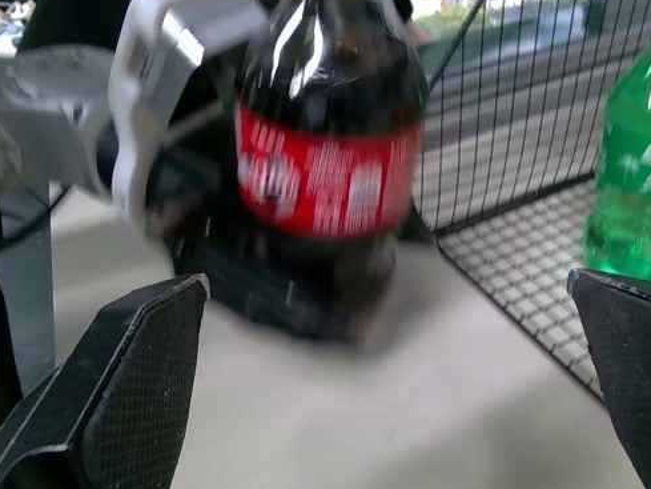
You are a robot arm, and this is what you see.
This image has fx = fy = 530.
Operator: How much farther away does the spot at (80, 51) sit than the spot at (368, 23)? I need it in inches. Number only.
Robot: 3.4
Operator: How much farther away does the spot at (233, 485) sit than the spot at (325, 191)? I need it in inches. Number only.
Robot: 1.3
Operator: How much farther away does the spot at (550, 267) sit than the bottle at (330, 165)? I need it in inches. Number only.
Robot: 5.0
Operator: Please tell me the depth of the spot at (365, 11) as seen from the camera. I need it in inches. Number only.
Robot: 6.5
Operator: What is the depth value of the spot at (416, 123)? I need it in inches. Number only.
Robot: 7.2
